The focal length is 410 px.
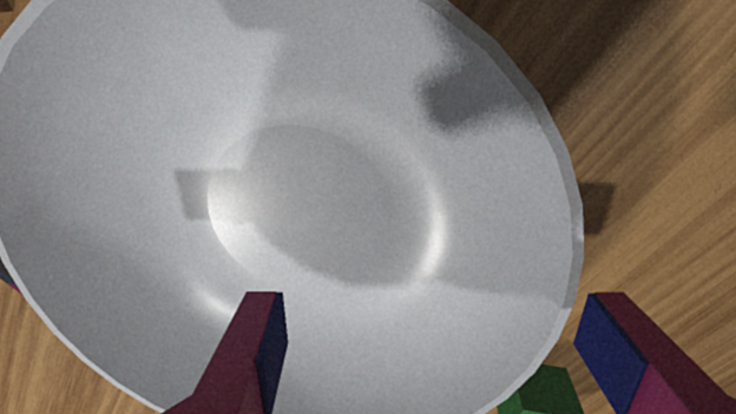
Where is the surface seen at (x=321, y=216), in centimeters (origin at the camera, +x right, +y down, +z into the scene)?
(-1.9, 0.4, 16.3)

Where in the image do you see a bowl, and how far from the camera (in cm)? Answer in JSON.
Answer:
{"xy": [287, 191], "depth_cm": 15.9}

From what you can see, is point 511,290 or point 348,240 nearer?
point 511,290

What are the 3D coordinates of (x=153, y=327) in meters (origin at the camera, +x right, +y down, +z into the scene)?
(-0.092, 0.052, 0.174)

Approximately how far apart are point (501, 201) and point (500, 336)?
0.168ft

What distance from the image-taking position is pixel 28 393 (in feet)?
0.82

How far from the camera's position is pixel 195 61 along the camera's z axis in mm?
128

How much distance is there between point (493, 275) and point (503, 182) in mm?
38

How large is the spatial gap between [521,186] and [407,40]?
0.05 meters

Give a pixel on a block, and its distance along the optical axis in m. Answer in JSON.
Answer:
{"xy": [544, 398], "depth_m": 0.177}

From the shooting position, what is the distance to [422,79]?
11.8 cm

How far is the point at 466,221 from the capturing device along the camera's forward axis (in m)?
0.15

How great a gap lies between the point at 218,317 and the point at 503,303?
0.12 meters

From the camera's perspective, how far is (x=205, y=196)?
163mm

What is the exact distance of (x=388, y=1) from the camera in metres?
0.10

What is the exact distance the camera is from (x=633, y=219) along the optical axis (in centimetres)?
15.4

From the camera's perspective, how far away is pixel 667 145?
5.51 inches
